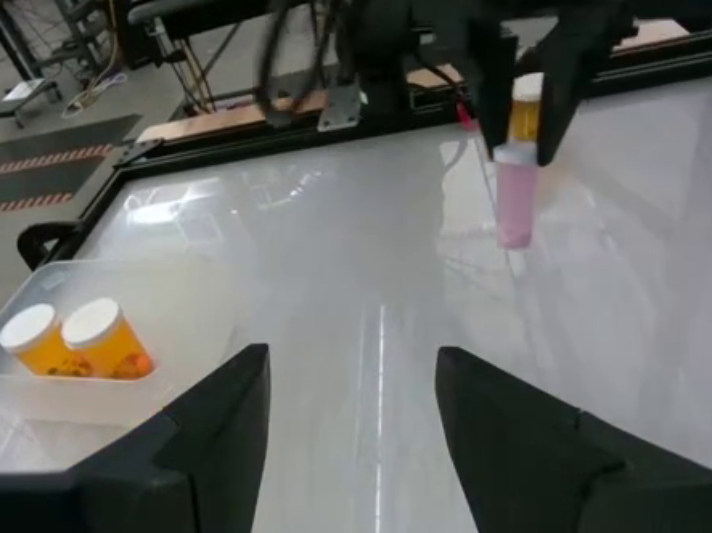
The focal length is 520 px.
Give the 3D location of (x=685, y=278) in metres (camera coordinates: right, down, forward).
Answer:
(0.231, 0.009, 0.388)

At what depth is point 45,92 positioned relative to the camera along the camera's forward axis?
398.7cm

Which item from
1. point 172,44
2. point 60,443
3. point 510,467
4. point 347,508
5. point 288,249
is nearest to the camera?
point 510,467

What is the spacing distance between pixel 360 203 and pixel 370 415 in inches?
9.95

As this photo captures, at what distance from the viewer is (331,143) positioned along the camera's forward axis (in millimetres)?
651

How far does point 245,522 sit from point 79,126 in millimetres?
3854

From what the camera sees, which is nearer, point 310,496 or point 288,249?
point 310,496

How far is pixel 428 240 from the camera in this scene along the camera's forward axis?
47.5 centimetres

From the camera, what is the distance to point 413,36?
0.577m

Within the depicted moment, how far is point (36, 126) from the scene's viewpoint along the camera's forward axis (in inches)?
139.72

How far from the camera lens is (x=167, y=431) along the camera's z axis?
66 millimetres

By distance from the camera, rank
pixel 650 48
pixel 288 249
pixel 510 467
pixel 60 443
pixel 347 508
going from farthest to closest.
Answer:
pixel 650 48 → pixel 288 249 → pixel 60 443 → pixel 347 508 → pixel 510 467

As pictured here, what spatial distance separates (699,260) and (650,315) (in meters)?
0.068

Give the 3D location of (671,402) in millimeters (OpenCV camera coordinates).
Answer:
(184, 80, 321)

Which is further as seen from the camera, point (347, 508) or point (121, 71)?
point (121, 71)

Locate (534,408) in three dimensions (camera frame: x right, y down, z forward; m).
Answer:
(0.026, 0.021, 0.078)

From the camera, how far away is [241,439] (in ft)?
0.255

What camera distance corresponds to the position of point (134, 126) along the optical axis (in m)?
3.119

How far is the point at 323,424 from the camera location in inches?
13.85

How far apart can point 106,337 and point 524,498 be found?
0.355 m

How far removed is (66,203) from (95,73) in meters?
1.936

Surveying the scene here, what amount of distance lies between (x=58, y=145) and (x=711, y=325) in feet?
11.842

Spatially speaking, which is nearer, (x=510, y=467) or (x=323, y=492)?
(x=510, y=467)
